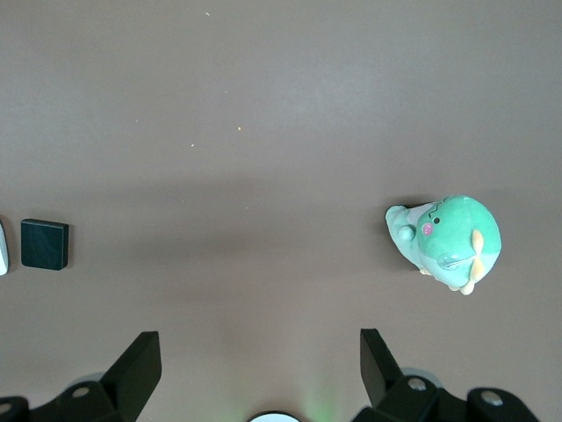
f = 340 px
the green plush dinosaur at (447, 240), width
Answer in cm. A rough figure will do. 14cm
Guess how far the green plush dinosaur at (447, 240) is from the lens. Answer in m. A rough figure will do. 0.43m
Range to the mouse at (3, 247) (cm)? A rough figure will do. 60cm
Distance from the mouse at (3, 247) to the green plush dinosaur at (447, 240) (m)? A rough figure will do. 0.73m
